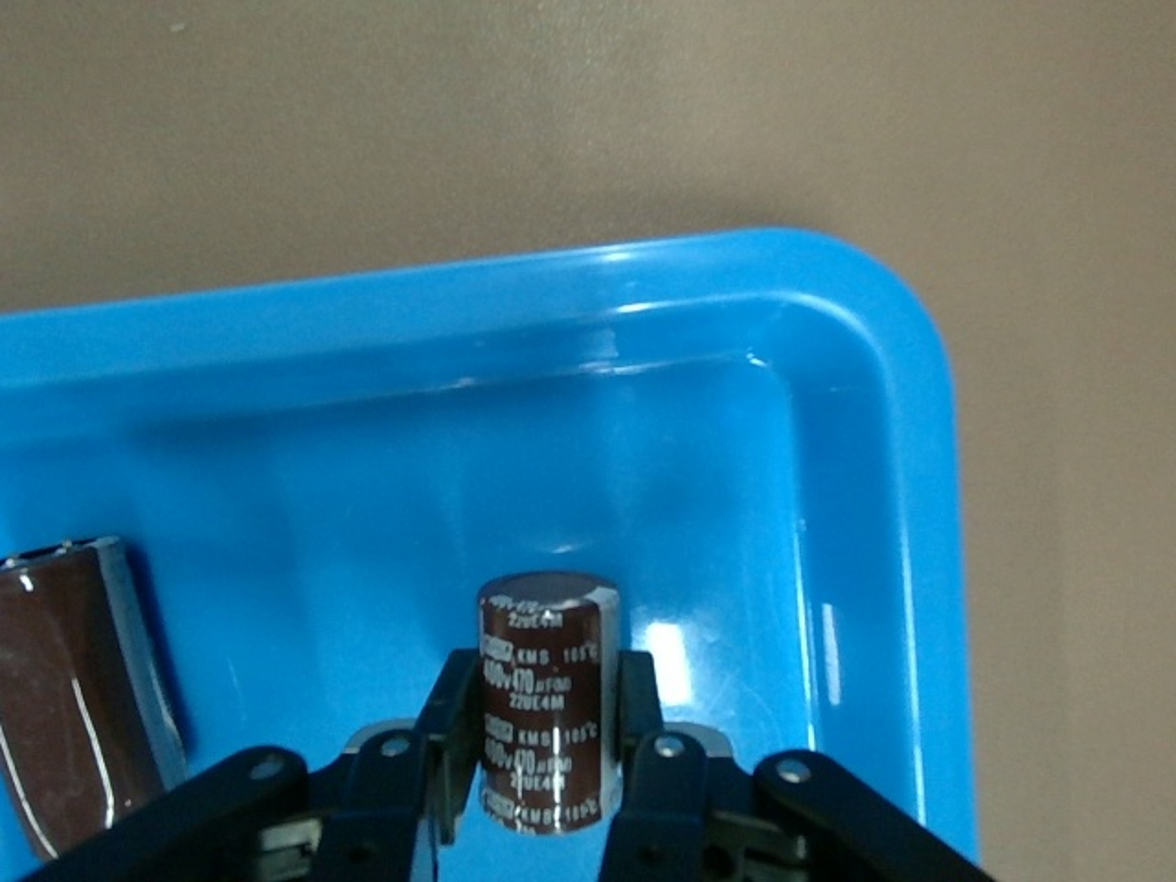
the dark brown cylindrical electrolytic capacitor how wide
Approx. 1.1 inches.
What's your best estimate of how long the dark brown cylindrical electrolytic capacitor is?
Approx. 2.0 inches.
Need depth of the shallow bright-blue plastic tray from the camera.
Approx. 5.5 inches.
